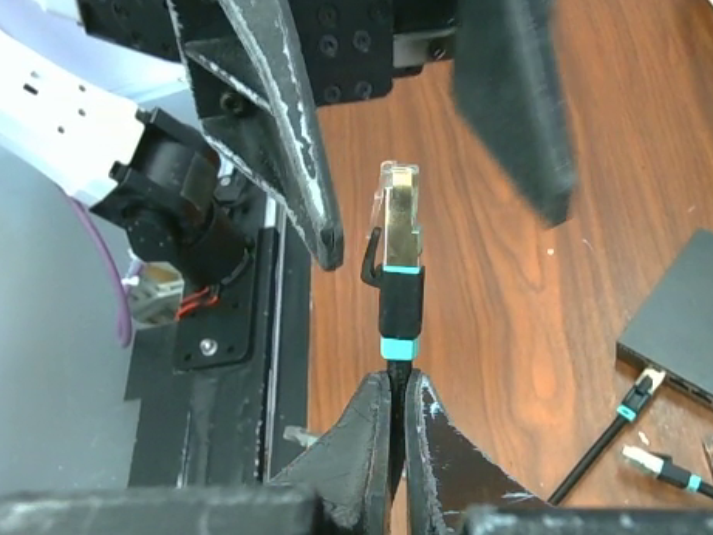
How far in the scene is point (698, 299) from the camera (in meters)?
0.360

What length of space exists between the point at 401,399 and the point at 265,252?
1.364 feet

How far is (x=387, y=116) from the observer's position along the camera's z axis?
0.580 m

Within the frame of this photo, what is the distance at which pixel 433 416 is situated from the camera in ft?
0.360

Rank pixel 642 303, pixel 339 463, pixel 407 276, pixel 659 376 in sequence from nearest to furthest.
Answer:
pixel 339 463 < pixel 407 276 < pixel 659 376 < pixel 642 303

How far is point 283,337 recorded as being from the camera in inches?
19.39

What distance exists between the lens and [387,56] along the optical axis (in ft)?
0.613

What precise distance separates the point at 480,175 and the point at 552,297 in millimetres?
132

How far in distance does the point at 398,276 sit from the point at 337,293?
36.0 centimetres

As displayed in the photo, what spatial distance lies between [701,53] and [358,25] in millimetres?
430

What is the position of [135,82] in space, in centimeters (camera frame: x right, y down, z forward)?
(-25.9, -21.7, 75.4)

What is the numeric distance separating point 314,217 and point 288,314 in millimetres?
388

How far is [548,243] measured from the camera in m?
0.448

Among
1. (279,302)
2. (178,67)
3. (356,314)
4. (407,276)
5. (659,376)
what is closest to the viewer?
(407,276)

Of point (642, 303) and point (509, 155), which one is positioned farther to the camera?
point (642, 303)

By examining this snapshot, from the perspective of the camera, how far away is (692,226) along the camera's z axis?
16.25 inches

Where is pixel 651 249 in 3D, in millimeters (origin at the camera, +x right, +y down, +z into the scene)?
(208, -13, 415)

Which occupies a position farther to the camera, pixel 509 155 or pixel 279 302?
pixel 279 302

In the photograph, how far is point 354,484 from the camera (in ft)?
0.262

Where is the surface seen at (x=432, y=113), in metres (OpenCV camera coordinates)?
(0.070, -0.139, 0.562)

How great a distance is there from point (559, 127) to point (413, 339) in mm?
57

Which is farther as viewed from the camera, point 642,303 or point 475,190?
point 475,190

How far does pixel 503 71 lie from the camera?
0.481 ft
